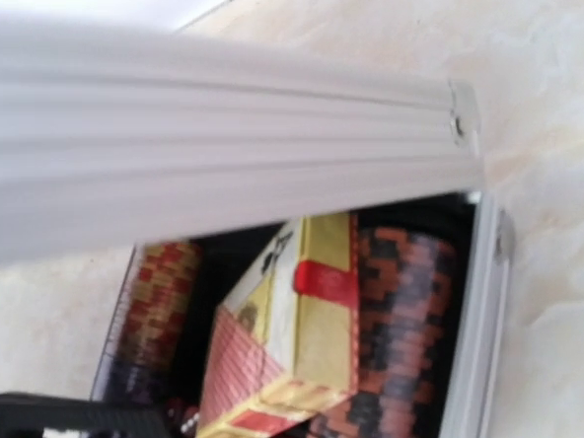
lens-to-spot at pixel (x=492, y=413) distance	15.8 centimetres
camera-to-spot at pixel (x=497, y=145) distance	19.7 centimetres
distance from the spot at pixel (x=497, y=145) to the spot at pixel (x=378, y=48)	10.1 centimetres
the spot at pixel (x=582, y=342) range from camera	14.8 centimetres
camera distance the spot at pixel (x=378, y=48) minus the spot at pixel (x=36, y=428)	9.1 centimetres
closer to viewer the spot at pixel (x=134, y=267) vs the spot at pixel (x=524, y=376)	the spot at pixel (x=524, y=376)
3D distance between the spot at pixel (x=524, y=376) and the spot at pixel (x=134, y=267)	19.2 centimetres
true distance the spot at pixel (x=36, y=428) to the spot at pixel (x=582, y=342)	20.1 centimetres
